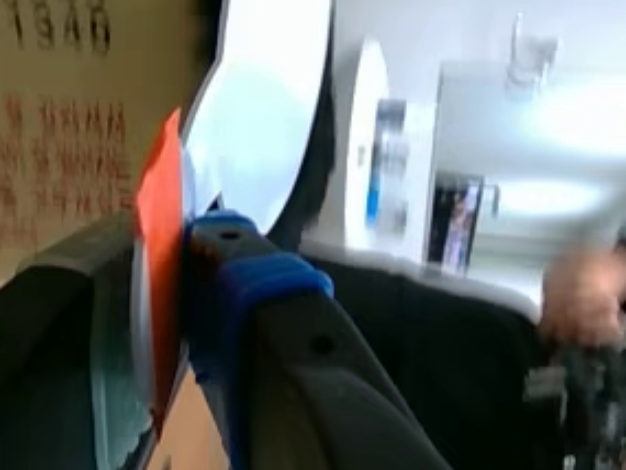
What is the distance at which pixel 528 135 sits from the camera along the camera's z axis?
2868 millimetres

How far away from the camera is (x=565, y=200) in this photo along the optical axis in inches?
127.37

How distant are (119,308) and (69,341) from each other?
0.049 ft

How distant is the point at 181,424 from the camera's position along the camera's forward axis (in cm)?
56.2

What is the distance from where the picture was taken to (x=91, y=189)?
15.8 centimetres

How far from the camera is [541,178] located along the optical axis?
3.196 meters

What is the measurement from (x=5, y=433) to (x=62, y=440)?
1.5cm

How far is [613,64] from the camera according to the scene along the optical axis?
2.478 meters

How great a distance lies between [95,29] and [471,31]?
8.320 feet

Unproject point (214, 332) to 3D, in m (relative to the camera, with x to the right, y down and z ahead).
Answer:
(-0.012, 0.012, 0.106)

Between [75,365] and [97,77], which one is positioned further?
[97,77]

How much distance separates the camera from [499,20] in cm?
254.3

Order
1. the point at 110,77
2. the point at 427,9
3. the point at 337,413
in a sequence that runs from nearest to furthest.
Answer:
the point at 337,413 → the point at 110,77 → the point at 427,9

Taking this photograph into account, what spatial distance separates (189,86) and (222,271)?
4.8 cm

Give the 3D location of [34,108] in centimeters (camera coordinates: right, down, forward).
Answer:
(-4.9, -2.2, 14.9)

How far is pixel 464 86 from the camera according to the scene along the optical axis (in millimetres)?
2645

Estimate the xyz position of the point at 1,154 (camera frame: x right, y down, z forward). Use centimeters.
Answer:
(-5.8, -1.5, 15.8)

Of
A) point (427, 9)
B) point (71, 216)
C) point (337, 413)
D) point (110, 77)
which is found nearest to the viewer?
point (337, 413)

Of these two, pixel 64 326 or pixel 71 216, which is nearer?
pixel 64 326

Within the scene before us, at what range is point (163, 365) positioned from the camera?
0.113 metres

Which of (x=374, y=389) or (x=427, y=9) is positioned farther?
(x=427, y=9)
